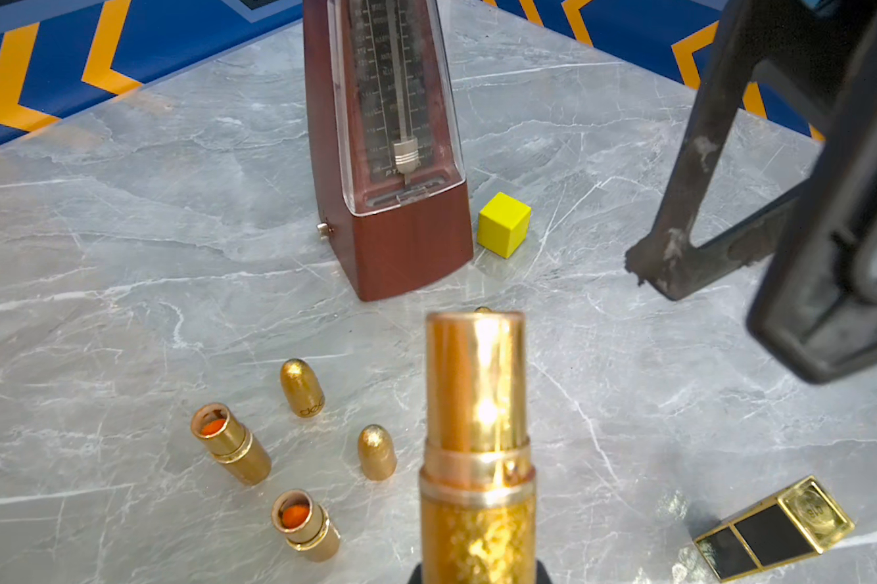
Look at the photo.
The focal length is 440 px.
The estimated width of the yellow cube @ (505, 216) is 3.7 centimeters.
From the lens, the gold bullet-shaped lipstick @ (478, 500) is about 6.6 centimeters away.
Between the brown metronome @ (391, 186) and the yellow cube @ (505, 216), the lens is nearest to the brown metronome.
